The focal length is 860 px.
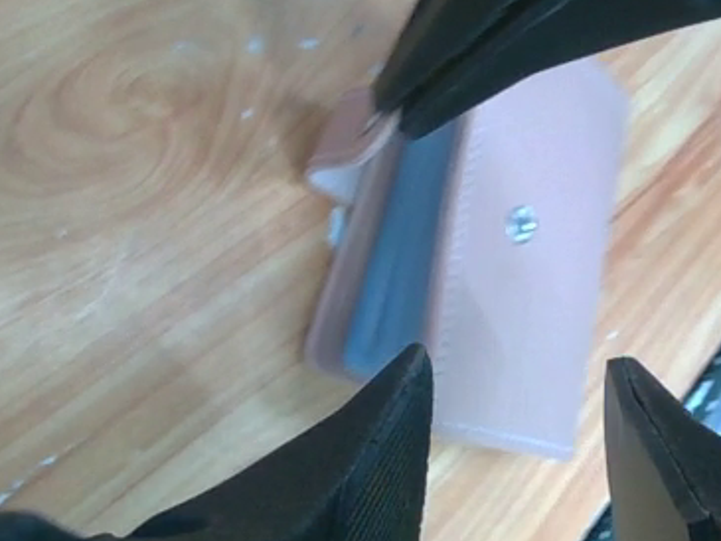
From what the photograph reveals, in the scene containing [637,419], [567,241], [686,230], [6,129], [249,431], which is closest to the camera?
[637,419]

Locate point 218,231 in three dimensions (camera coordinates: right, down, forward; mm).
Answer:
(-30, -8, 195)

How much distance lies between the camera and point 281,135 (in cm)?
20.4

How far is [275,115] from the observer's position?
204 millimetres

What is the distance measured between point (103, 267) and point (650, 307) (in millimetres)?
174

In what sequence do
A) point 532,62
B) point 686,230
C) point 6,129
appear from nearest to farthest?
point 532,62, point 6,129, point 686,230

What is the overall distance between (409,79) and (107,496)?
100 mm

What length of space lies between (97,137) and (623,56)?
0.17m

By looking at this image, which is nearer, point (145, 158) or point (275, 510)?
point (275, 510)

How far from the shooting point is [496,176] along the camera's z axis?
7.79 inches

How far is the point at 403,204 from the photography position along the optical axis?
0.20 metres

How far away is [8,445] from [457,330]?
0.09 meters

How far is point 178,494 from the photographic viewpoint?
7.31 inches

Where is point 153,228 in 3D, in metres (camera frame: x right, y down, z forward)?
(-0.041, -0.009, 0.187)

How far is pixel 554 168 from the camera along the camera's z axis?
0.21m

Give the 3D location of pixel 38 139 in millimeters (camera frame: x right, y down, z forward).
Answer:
(-60, -25, 176)

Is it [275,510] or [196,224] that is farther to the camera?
[196,224]

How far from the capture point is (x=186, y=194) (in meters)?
0.19

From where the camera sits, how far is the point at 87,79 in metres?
0.18

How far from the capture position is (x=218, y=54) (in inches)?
7.79

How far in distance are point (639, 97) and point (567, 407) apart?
0.12 metres

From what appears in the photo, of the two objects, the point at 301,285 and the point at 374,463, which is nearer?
the point at 374,463

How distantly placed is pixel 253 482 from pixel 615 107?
17.6cm
